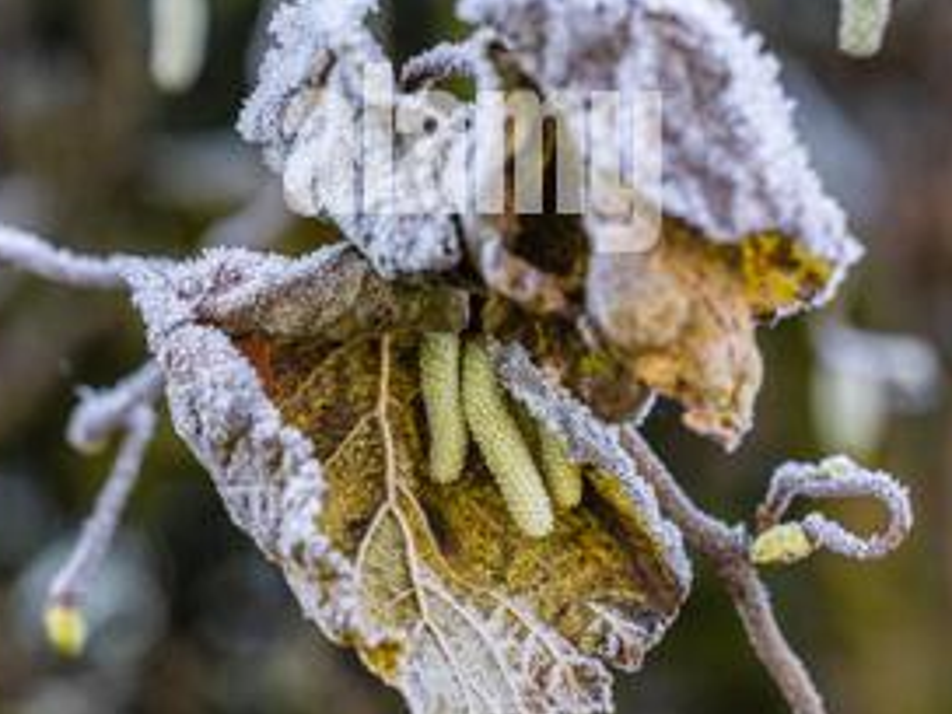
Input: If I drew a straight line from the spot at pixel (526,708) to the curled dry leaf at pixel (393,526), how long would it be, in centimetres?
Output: 2.2 cm.
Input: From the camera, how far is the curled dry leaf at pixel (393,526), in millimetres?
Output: 334 mm.
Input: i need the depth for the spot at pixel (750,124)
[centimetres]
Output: 30.4 cm.
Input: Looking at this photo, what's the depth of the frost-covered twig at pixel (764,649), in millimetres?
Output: 373 mm.
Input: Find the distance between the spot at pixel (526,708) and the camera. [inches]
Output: 13.1 in.
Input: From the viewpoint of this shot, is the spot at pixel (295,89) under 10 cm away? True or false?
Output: False.
